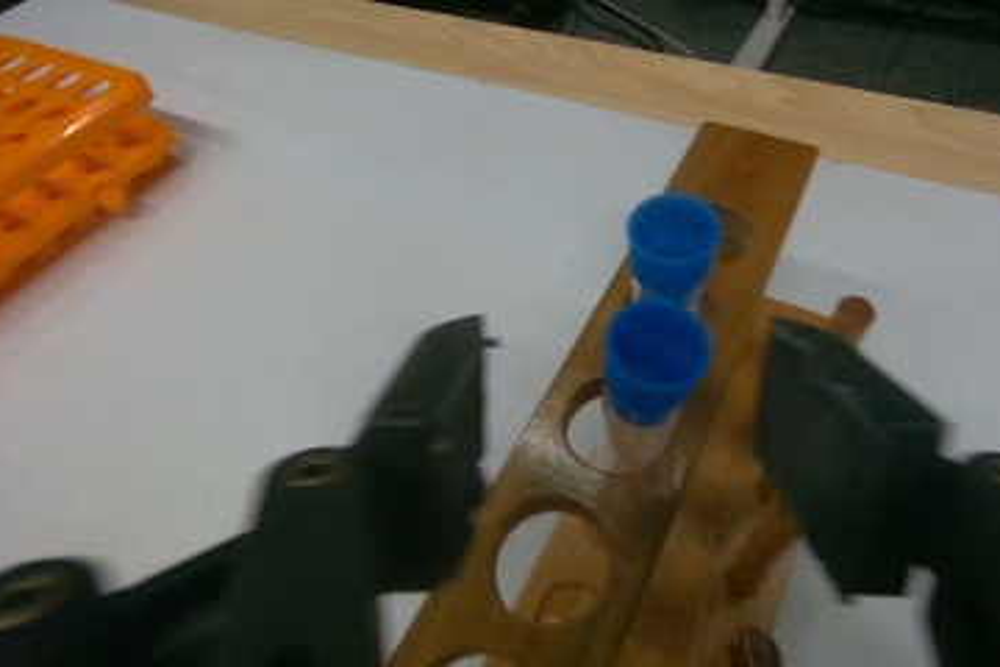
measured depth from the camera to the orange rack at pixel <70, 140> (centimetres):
28
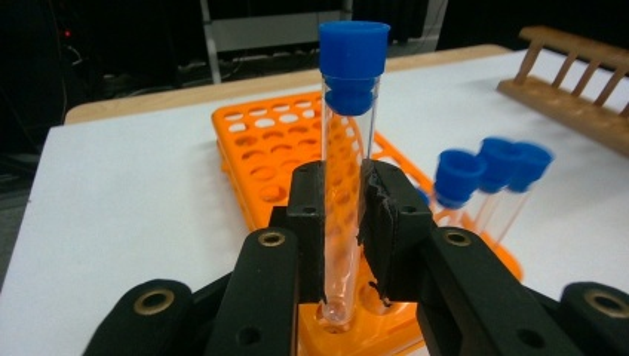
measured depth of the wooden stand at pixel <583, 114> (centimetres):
39
